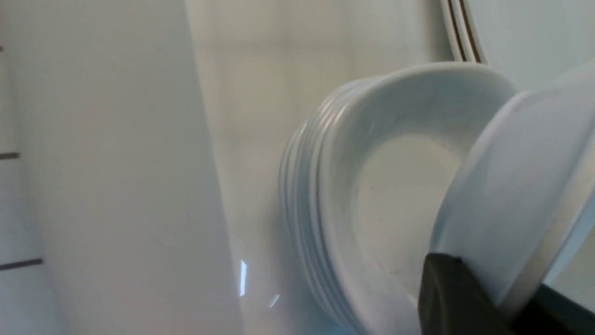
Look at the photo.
- Is point (134, 151) less than 40 cm away from where the picture was taken?
- yes
- How far into the scene is point (56, 98), counting from the camera? (in cm) No need to be exact. Reply in plain English.
- Roughly 19 cm from the viewpoint.
- Point (500, 277) closer than 20 cm to the lens?
- yes
